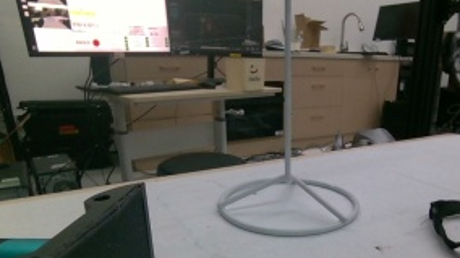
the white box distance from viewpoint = 5.3 feet
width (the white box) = 0.6 feet
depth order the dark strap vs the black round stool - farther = The black round stool
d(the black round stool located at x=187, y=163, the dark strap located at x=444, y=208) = 3.5 feet
